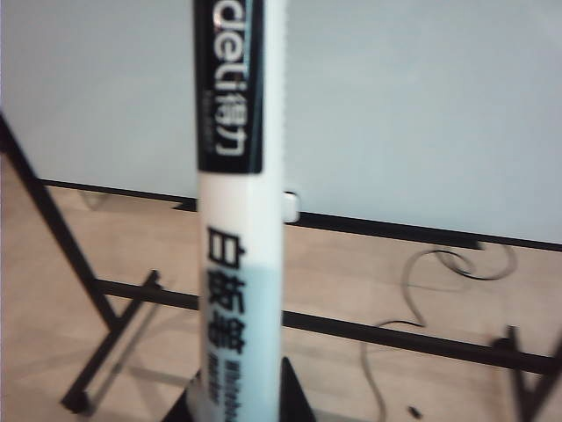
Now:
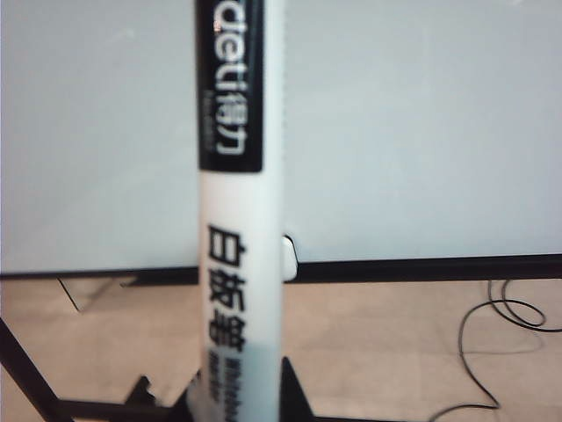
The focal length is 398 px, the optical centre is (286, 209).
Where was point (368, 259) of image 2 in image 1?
[348, 217]
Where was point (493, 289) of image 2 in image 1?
hidden
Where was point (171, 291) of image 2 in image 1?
[174, 203]
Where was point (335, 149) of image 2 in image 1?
[339, 147]
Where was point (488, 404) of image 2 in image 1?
[417, 323]
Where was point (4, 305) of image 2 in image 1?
[19, 194]
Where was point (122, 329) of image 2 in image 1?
[131, 229]
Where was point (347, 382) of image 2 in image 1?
[314, 295]
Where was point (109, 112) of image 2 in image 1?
[188, 93]
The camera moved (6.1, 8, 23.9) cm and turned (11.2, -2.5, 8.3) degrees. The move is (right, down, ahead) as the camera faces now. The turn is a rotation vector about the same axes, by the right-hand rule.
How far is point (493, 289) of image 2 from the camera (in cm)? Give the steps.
Match in image 1: hidden, so can't triangulate
Depth ≈ 133.5 cm
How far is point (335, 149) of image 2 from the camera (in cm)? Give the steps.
Match in image 1: (339, 147)
Lens distortion: small
Corrected for the turn = (339, 147) rotated by (-11.2, 2.5, -8.3) degrees = (352, 217)
Parallax in y = 217 - 149 = 68 px
Pixels from centre = 217 - 209 = 8 px
Depth = (focal length × move down - pixels from centre × move ahead) / parallax = (398 × 8 - 8 × 23.9) / 68 = (3184 - 191.2) / 68 = 2992.8 / 68 = 44.0 cm
